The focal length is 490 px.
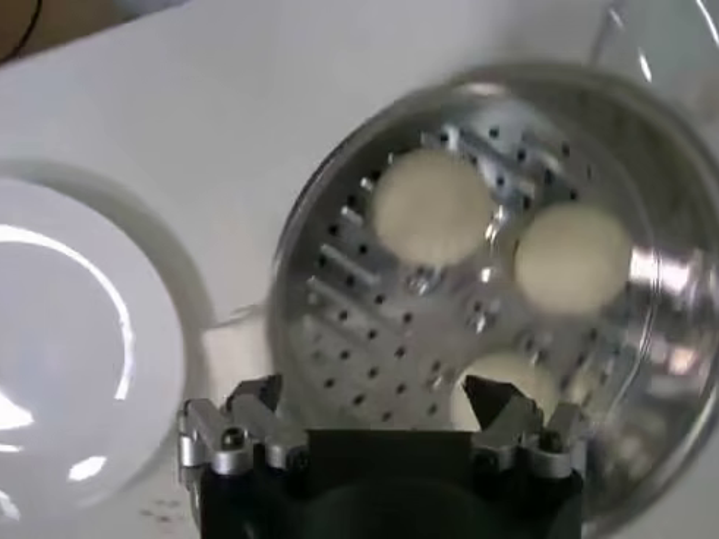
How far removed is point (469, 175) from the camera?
0.306 m

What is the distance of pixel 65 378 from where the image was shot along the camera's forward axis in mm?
451

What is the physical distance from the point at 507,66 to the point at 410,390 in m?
0.220

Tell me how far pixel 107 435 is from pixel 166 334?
0.399ft

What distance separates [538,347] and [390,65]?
0.942 ft

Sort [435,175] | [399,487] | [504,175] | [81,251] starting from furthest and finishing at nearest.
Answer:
[81,251] > [504,175] > [435,175] > [399,487]

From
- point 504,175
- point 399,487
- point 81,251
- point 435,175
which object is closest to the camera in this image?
point 399,487

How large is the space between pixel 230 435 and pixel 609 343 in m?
0.312

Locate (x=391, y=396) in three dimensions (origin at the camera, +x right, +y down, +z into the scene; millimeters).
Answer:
(23, 92, 350)

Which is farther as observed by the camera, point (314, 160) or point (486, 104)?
point (314, 160)

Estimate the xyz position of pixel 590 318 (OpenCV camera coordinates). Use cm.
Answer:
(17.1, 3.6, 36.0)

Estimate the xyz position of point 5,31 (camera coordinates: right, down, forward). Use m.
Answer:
(-0.660, -0.442, 0.892)

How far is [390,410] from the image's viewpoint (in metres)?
0.352

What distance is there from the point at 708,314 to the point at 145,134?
46.3cm

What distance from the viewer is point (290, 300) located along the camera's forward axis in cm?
32.7

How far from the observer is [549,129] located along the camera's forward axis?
0.332 m

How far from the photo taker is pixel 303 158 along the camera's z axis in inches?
18.04

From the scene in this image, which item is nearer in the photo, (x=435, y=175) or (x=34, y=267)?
(x=435, y=175)

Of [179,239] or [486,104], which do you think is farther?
[179,239]

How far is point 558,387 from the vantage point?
1.200 ft

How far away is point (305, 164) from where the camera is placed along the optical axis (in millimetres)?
459

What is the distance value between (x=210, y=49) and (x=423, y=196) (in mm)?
265

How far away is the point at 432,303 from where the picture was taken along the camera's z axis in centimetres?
34.4
